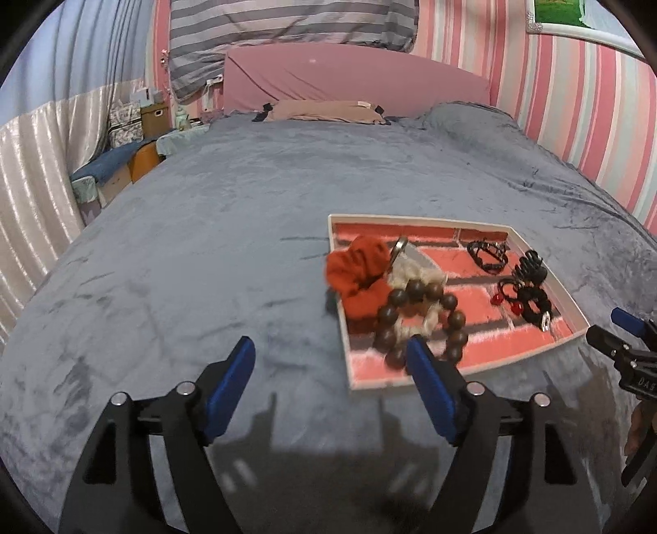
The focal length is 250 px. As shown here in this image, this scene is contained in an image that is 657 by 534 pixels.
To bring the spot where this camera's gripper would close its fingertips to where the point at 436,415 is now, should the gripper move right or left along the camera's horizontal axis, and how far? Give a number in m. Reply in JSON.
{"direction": "right", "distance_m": 0.038}

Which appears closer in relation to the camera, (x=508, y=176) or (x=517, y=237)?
(x=517, y=237)

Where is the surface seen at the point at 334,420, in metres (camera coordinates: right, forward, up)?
(0.003, 0.169, -0.115)

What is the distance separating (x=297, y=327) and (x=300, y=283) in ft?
0.196

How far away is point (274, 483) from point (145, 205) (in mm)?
539

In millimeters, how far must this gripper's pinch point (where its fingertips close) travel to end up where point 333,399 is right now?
86

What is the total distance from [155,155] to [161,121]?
15.27 inches

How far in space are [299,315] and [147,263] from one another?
9.24 inches

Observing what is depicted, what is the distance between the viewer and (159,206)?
0.414 m

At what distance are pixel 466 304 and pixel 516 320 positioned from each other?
7.6cm

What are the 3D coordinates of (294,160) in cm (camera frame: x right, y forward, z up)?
(-9.4, 62.2, 28.8)

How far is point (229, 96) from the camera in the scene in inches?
53.09

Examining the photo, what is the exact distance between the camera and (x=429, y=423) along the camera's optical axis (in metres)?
0.164

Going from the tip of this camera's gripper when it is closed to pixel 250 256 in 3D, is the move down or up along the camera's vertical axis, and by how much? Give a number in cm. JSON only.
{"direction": "up", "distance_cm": 5.1}

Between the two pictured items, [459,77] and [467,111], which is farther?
[459,77]

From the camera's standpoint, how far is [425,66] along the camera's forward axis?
1.287m

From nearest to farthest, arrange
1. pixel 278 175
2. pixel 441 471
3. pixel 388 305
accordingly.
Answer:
1. pixel 441 471
2. pixel 388 305
3. pixel 278 175

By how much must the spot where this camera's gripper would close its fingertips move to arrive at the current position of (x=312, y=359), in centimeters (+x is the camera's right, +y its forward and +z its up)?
(-1.5, 8.0, -4.3)

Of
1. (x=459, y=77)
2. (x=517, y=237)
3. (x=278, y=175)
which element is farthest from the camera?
(x=459, y=77)

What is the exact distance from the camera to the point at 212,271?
0.943 ft

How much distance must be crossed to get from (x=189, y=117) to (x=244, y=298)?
1.975 meters

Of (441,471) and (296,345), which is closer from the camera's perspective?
(441,471)

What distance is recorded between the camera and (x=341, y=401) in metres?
0.182

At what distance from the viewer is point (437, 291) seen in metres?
0.225

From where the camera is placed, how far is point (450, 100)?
139.3 centimetres

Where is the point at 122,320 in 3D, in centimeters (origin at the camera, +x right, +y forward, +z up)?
(-23.7, 21.2, -5.8)

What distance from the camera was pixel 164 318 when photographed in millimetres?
225
